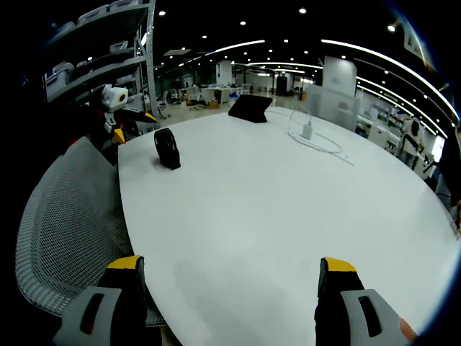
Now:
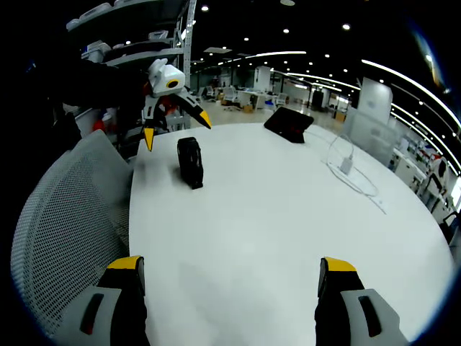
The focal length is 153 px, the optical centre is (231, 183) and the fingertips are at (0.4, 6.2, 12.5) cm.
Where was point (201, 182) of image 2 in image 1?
[178, 162]
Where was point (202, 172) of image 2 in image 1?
[178, 154]
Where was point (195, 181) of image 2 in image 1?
[173, 163]
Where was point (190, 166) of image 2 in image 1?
[167, 151]
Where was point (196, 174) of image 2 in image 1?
[173, 156]
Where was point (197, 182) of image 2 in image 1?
[174, 163]
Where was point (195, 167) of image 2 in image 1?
[172, 151]
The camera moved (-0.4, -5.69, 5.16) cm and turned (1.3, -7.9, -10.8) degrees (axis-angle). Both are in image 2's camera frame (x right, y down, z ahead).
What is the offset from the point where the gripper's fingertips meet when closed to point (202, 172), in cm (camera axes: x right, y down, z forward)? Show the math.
Match in image 1: (178, 154)
Lens distortion: too large to triangulate
Depth by eye ≈ 31.0 cm
Right of the camera ≈ -6.1 cm
Down from the camera ≈ -2.3 cm
From the fingertips = (right, down, depth) - fingertips = (-6.1, -2.3, 31.0) - (0.4, 6.2, 12.5) = (-6.5, -8.5, 18.5) cm
Between the fingers? no
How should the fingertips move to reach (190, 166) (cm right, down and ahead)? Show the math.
Match in image 1: (167, 151)
Lens distortion: too large to triangulate
Depth by eye ≈ 29.6 cm
Right of the camera ≈ -8.3 cm
Down from the camera ≈ -3.5 cm
From the fingertips = (right, down, depth) - fingertips = (-8.3, -3.5, 29.6) - (0.4, 6.2, 12.5) = (-8.7, -9.7, 17.1) cm
Between the fingers? no
